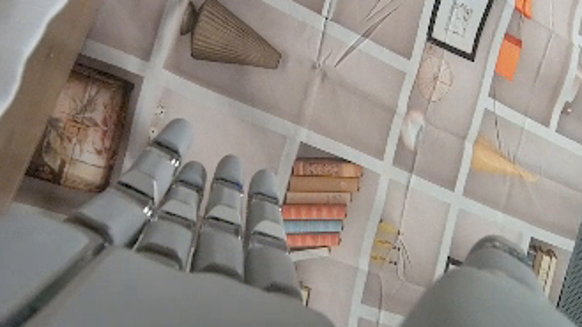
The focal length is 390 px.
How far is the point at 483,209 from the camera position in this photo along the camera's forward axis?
0.66 meters

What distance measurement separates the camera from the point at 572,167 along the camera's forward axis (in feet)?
2.38

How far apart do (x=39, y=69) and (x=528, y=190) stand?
2.400 feet

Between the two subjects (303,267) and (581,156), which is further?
(581,156)

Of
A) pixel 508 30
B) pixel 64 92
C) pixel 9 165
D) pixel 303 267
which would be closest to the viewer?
pixel 9 165

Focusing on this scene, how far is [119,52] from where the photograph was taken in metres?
0.47

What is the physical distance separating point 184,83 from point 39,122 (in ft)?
0.55

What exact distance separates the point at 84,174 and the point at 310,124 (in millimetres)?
296

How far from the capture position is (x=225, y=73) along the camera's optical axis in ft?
1.70

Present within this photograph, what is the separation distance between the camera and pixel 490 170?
66.6 centimetres

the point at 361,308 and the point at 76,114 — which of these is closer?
the point at 76,114

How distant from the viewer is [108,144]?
0.46 m

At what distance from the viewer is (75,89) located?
17.82 inches

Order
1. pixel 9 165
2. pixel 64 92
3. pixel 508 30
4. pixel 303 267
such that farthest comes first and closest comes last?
pixel 508 30
pixel 303 267
pixel 64 92
pixel 9 165

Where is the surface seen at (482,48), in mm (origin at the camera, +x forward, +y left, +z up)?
(655, -305, 169)

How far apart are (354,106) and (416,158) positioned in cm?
12.7

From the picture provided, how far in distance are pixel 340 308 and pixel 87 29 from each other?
471mm

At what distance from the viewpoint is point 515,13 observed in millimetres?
674

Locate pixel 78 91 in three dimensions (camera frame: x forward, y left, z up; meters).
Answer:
(0.453, 0.251, 0.078)

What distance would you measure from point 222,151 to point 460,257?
0.42m

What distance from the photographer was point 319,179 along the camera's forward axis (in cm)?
56.1

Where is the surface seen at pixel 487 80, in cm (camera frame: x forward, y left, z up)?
(66.0, -31.6, 12.3)
